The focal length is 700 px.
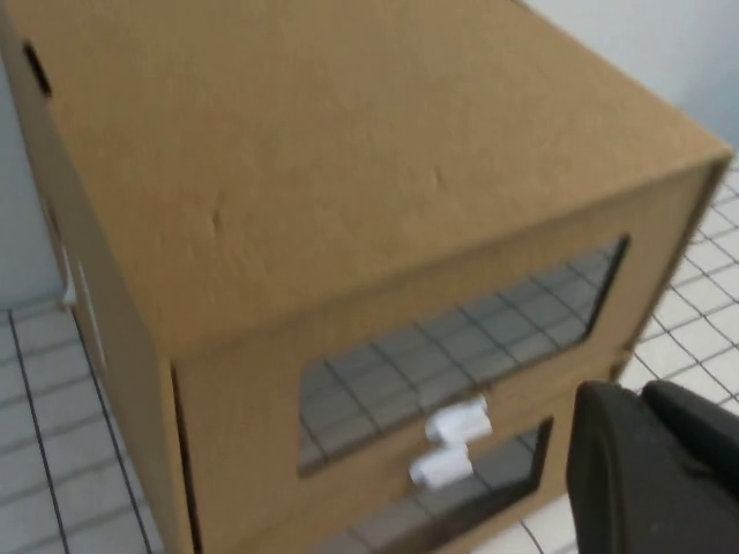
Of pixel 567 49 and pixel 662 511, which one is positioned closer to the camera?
pixel 662 511

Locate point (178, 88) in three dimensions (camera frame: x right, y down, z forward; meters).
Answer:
(-0.092, -0.093, 0.336)

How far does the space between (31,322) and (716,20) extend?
2.435 ft

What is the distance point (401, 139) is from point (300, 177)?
55mm

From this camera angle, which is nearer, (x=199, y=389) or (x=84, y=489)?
(x=199, y=389)

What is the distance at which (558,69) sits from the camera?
0.375 m

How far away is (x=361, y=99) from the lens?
13.49 inches

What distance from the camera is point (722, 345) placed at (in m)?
0.635

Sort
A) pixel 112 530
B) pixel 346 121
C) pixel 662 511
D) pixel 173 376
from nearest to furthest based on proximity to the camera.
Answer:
pixel 662 511 → pixel 173 376 → pixel 346 121 → pixel 112 530

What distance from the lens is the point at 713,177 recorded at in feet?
1.096

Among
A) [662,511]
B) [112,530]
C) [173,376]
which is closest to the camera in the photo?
[662,511]

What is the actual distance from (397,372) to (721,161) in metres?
0.184

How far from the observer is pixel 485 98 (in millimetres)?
352

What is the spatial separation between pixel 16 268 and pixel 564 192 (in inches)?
17.91

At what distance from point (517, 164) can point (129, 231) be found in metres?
0.168

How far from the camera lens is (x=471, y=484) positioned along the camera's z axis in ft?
1.476

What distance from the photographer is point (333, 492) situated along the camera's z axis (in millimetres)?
347

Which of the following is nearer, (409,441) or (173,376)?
(173,376)

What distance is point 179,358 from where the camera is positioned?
0.232 meters

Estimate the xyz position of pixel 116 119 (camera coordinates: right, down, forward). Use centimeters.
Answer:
(-11.4, -7.3, 31.5)

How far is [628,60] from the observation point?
2.399 feet

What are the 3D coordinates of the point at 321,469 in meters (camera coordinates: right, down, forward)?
(-0.024, 0.087, 0.331)
